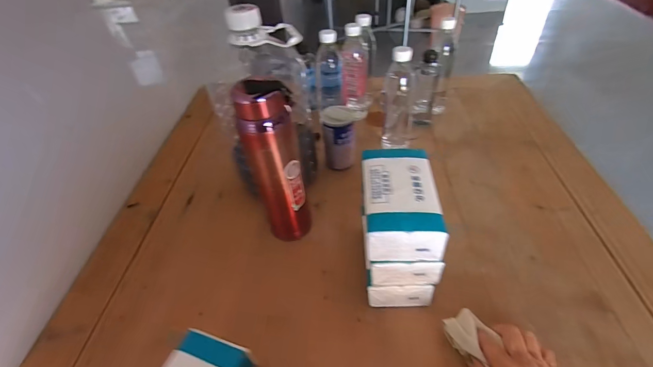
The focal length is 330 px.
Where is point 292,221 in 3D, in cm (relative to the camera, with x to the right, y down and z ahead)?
(-5.9, 6.6, 57.7)

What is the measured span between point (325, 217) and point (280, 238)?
0.299ft

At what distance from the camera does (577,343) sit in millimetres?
425

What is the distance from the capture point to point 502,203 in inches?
24.26

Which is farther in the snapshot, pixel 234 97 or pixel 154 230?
pixel 154 230

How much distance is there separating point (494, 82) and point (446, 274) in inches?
27.30

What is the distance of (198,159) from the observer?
31.36 inches

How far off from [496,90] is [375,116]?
363mm

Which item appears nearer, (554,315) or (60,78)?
(554,315)

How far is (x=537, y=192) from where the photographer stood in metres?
0.630

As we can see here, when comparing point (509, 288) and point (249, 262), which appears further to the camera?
point (249, 262)

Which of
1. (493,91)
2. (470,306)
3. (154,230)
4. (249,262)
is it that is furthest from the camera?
(493,91)

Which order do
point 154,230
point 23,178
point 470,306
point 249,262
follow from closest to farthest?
point 470,306 < point 249,262 < point 154,230 < point 23,178

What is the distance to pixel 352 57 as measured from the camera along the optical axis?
2.493ft

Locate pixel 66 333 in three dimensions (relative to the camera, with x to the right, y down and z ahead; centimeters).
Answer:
(-39.2, 22.6, 50.2)

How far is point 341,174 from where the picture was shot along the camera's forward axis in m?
0.687

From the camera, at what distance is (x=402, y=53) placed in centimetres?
61.1

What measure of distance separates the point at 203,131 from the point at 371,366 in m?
0.693

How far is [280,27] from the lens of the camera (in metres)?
0.561

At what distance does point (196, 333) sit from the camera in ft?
1.424

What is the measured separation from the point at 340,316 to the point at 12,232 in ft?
2.579

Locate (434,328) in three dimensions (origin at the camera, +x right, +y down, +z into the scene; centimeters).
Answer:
(15.1, 20.3, 45.7)

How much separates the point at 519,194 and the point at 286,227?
452 mm
